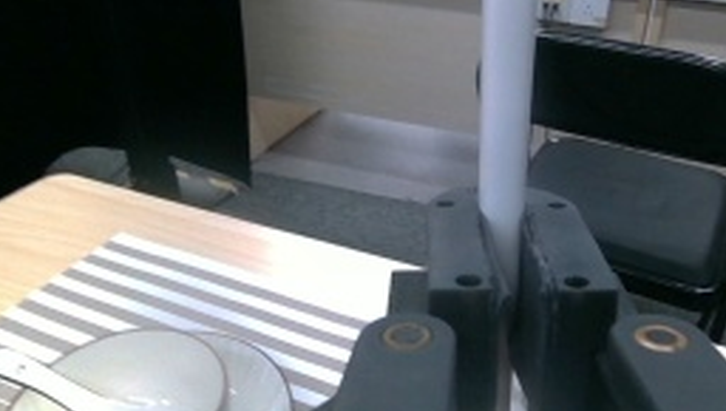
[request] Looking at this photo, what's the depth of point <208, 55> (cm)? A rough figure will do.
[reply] 152 centimeters.
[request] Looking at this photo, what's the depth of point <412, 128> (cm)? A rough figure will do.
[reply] 229 centimeters.
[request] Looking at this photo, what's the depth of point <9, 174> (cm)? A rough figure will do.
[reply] 171 centimeters.
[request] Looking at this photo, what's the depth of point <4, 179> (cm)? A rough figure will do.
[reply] 170 centimeters.
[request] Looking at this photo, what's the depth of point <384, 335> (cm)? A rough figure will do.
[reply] 7 centimeters.
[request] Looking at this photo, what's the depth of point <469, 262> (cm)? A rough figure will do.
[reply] 8 centimeters.
